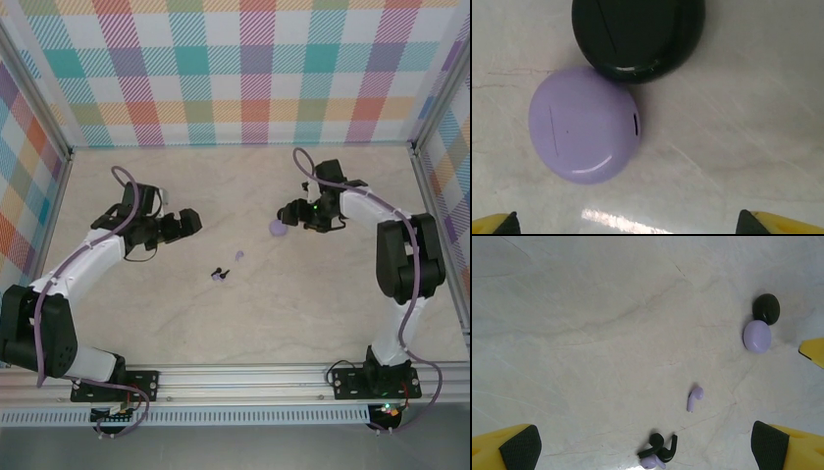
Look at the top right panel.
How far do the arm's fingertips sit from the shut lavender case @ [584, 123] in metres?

0.048 m, roughly.

